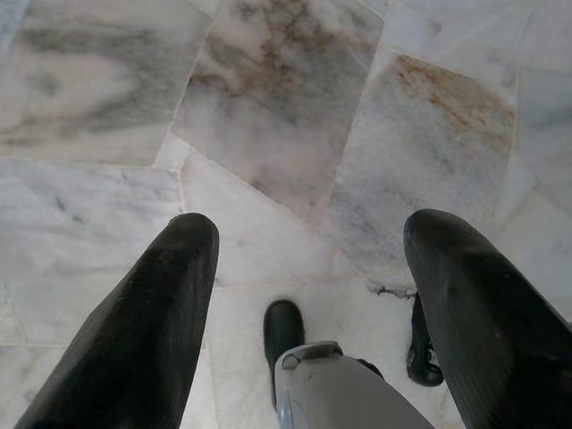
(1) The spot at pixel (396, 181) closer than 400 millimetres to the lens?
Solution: No
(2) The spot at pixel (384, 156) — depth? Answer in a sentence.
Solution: The photo places the spot at pixel (384, 156) at a depth of 669 millimetres.
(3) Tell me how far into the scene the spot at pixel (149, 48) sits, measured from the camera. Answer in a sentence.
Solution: The range from the camera to the spot at pixel (149, 48) is 643 millimetres.
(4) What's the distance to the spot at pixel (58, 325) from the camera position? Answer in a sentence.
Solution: The spot at pixel (58, 325) has a depth from the camera of 617 millimetres.
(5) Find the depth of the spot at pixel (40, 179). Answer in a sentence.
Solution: Measured from the camera, the spot at pixel (40, 179) is 622 millimetres away.
